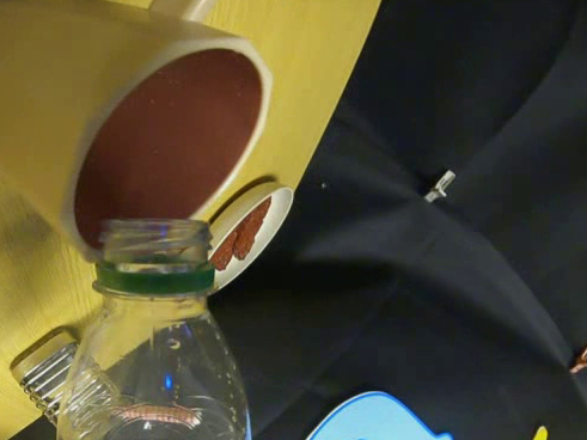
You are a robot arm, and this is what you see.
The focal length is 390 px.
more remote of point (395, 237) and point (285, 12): point (395, 237)
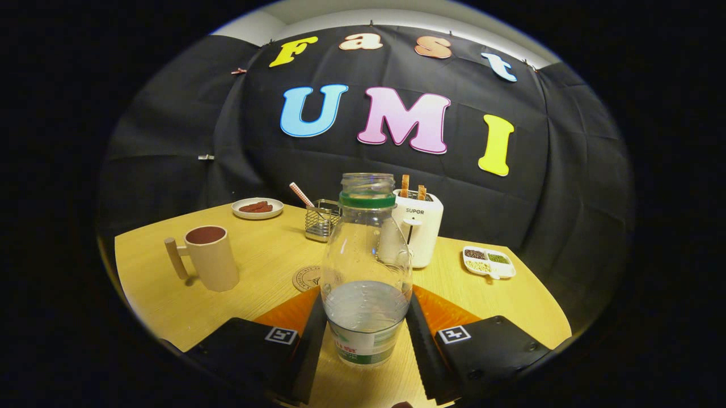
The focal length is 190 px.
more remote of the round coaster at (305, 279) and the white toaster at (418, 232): the white toaster
